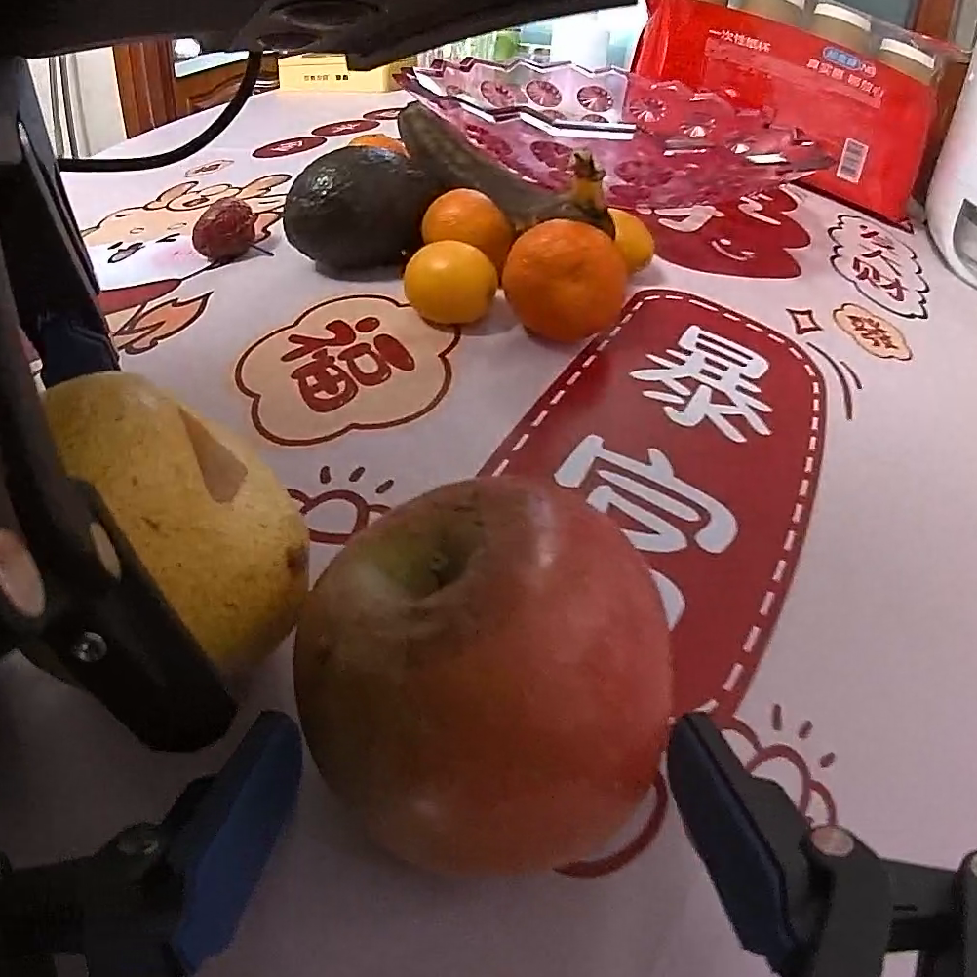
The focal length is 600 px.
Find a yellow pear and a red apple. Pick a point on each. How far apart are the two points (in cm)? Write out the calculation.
Yellow pear: pixel (218, 533), depth ≈ 9.4 cm
Red apple: pixel (484, 656), depth ≈ 7.5 cm
Offset in the image plane ≈ 4.8 cm
Depth offset = 9.4 - 7.5 = 1.9 cm
Total distance = √(offset in the image plane² + depth offset²) = √(4.8² + 1.9²) = 5.2 cm
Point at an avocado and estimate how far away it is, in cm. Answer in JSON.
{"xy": [354, 208], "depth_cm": 20.6}
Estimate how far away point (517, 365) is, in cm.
20.2
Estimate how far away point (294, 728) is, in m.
0.101
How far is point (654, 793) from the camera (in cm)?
12.0
